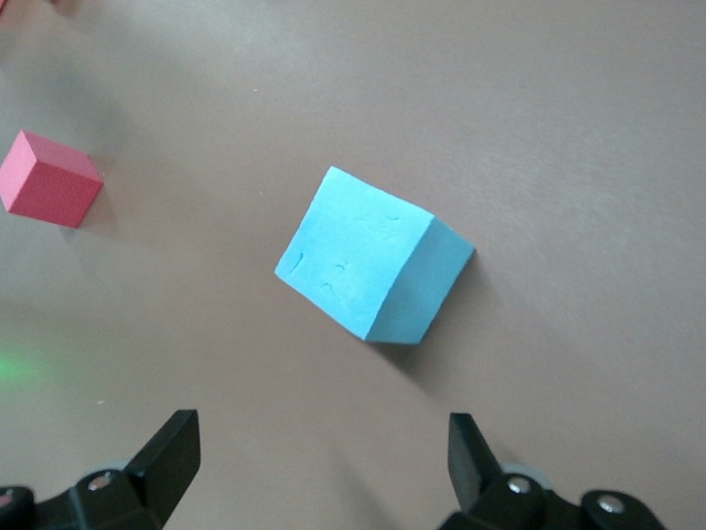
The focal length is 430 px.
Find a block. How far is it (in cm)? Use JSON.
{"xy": [371, 258], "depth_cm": 18.6}
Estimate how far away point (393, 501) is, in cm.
21.9
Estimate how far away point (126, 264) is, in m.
0.39
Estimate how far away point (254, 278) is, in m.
0.30
